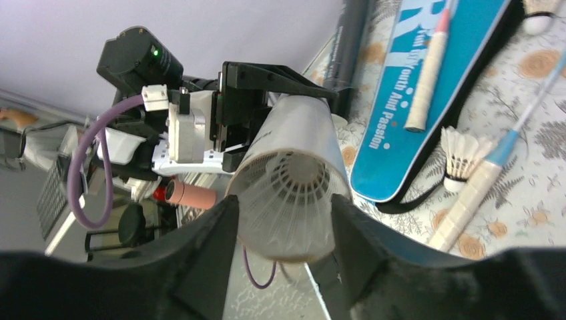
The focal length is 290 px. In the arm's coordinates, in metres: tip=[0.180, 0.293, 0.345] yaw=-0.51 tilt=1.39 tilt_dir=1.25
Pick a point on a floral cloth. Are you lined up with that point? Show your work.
Floral cloth: at (519, 220)
Going straight down, the gripper lands at: (322, 209)
Offset right in the picture ≈ 0.049 m
Offset up in the picture ≈ 0.035 m (measured in the arm's xy plane; from this camera angle, the point appears below the landing spot)
Picture right, in the arm's axes = (cos(yaw), sin(yaw)) = (cos(-0.51), sin(-0.51)) = (0.873, -0.488)
Picture up, in the arm's axes = (-sin(yaw), cos(yaw)) = (0.488, 0.873)
Move = offset right × picture right + offset up × picture up = 0.049 × (0.873, -0.488) + 0.035 × (0.488, 0.873) = (0.060, 0.007) m
Target = tip + move = (0.180, 0.293) + (0.060, 0.007) = (0.240, 0.300) m
Length of the move = √(0.060² + 0.007²) = 0.060 m
Lined up (within 0.02 m)? 0.060 ≥ 0.02, so no
